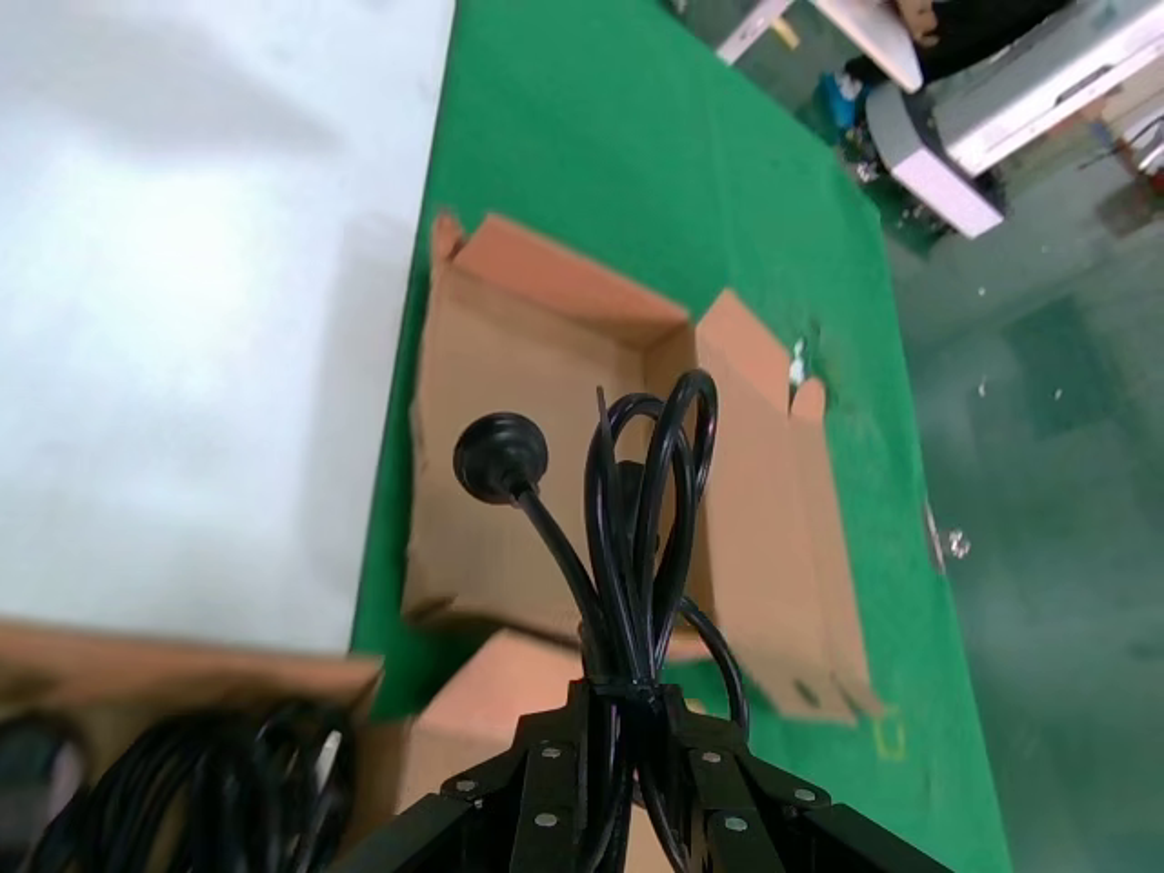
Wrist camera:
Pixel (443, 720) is 1.5 in above the table.
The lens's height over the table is 13.5 in.
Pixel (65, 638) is 1.9 in above the table.
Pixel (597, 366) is 0.0 in above the table.
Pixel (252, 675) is 1.5 in above the table.
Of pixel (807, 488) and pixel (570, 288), pixel (570, 288) is higher.
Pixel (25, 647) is 1.7 in above the table.
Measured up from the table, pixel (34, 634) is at 1.9 in.
